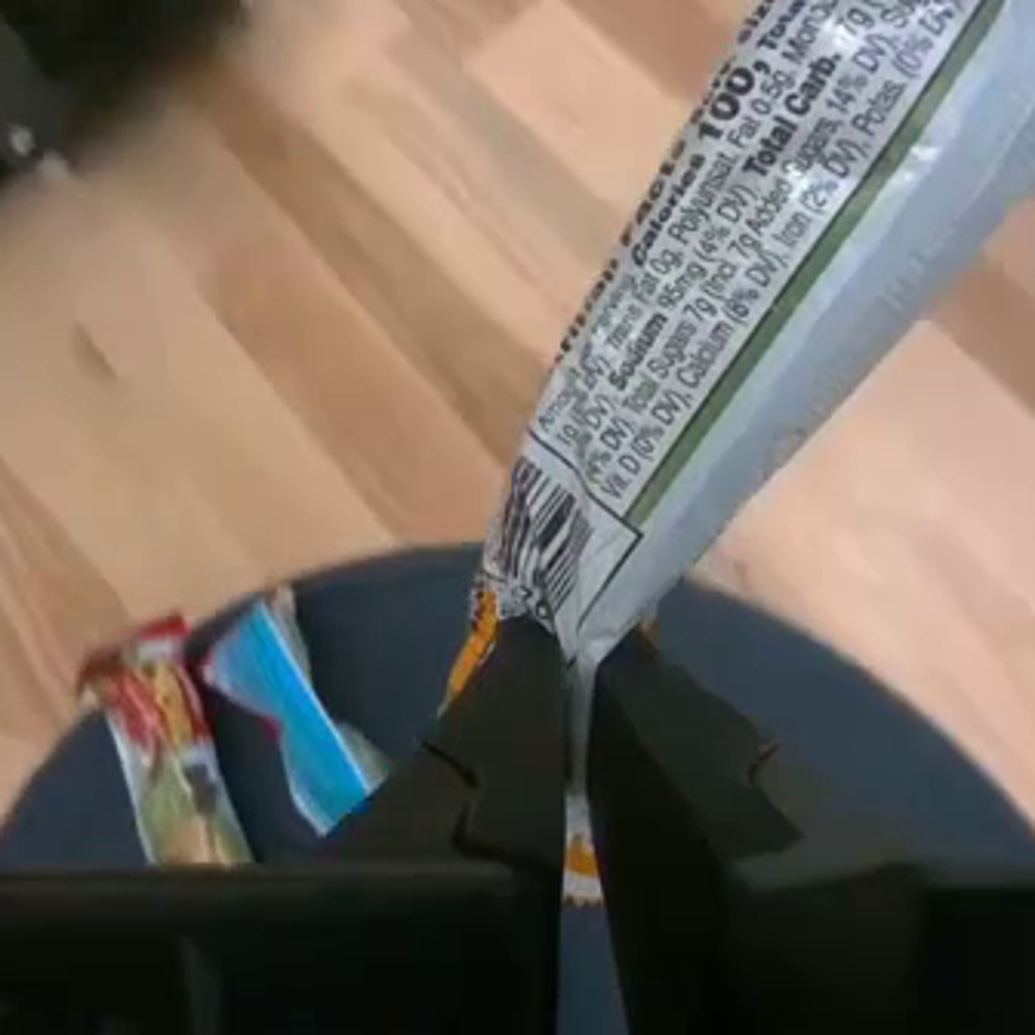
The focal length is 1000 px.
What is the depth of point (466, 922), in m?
0.035
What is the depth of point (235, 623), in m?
0.333
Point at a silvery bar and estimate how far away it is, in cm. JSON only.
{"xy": [802, 220], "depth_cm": 8.9}
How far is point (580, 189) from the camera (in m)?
0.353
